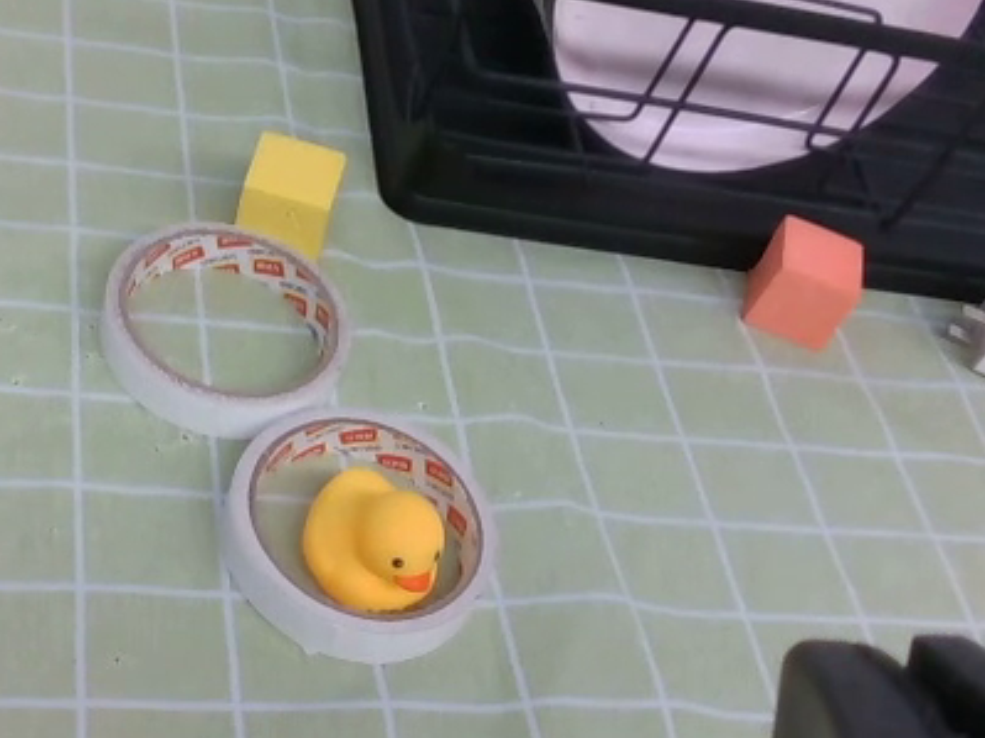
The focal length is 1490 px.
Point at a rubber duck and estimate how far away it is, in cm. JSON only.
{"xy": [369, 536], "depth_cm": 48.2}
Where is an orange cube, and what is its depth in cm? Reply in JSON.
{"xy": [803, 290], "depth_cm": 62.6}
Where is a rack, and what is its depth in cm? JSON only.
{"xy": [978, 181], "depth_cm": 73.2}
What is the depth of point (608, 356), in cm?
61.1
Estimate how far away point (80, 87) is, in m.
0.641
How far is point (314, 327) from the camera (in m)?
0.575
